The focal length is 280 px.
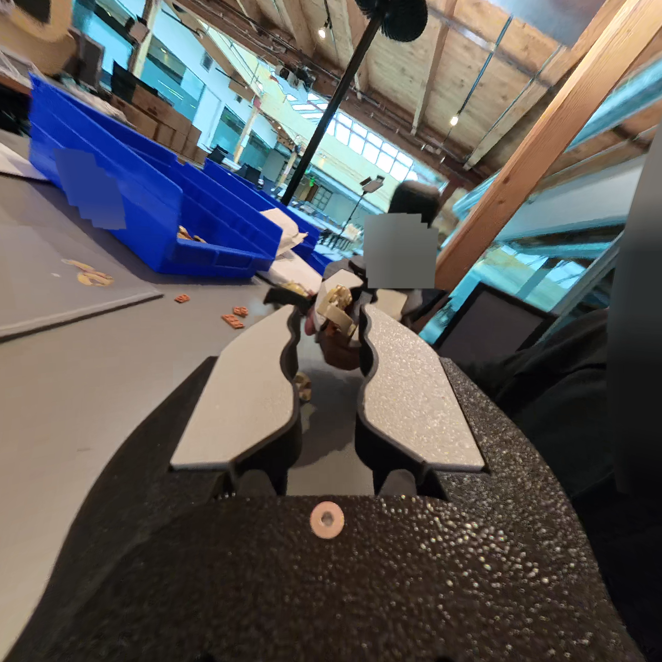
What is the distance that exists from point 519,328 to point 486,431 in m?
0.894

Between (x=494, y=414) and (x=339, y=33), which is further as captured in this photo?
(x=339, y=33)

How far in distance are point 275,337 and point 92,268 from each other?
268mm

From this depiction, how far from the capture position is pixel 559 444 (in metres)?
0.275

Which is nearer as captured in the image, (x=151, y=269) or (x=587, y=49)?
(x=151, y=269)

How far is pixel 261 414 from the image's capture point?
7.3 centimetres

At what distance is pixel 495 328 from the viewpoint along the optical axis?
0.851 metres

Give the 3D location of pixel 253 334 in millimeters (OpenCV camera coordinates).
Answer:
(-29, 1, 104)

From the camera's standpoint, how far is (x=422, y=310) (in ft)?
3.542

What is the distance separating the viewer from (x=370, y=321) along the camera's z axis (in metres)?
0.112

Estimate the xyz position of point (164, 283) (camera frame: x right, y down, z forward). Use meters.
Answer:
(-0.191, -0.055, 0.319)

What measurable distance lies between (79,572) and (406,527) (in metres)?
0.055

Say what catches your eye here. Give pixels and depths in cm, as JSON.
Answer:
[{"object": "grey table", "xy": [89, 376], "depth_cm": 17.5}]

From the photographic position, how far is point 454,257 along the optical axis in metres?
1.640

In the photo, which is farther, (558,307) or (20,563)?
(558,307)

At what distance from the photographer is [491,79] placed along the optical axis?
3515 millimetres

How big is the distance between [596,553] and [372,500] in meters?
0.276

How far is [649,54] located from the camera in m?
2.154
